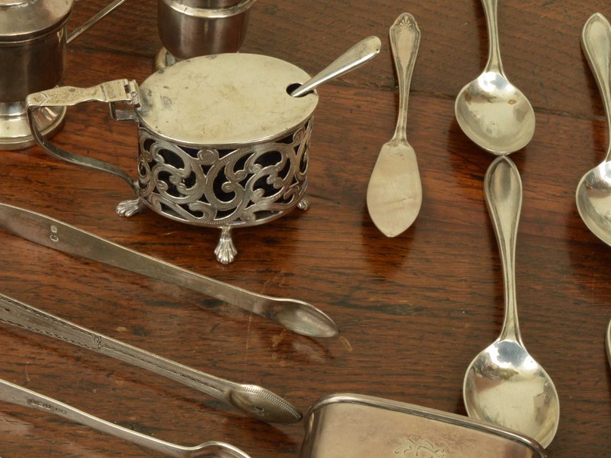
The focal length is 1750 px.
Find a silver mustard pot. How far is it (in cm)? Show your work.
Location: (213, 137)
Endpoints: (49, 151), (378, 50)
Size in the image = √((378 - 49)² + (151 - 50)²) = 344 px
Actual size ≈ 10.5 cm
Distance = focal length × actual size / size in the image = 1750 × 10.5 / 344 = 53.4 cm
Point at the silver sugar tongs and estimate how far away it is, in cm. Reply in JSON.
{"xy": [101, 253], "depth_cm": 54.2}
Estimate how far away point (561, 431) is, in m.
0.51
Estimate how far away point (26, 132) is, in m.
0.57
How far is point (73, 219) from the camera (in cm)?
55.2
